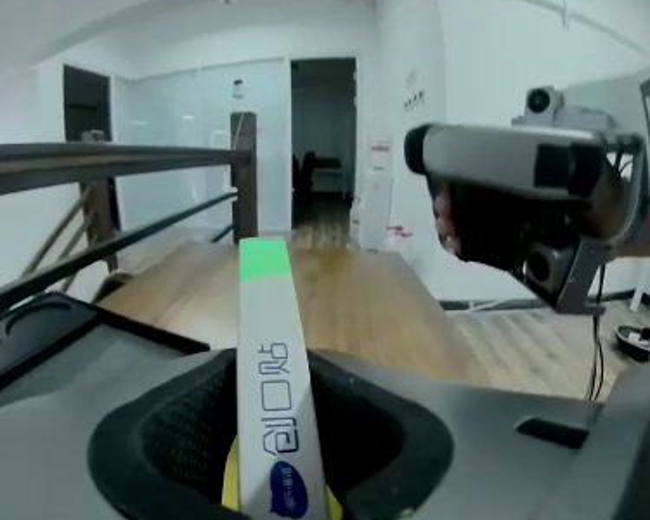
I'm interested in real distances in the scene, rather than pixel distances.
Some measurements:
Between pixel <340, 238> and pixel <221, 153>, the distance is 10.2 ft.
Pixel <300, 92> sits 16.2 ft from the camera.
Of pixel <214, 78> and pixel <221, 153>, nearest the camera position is pixel <221, 153>.
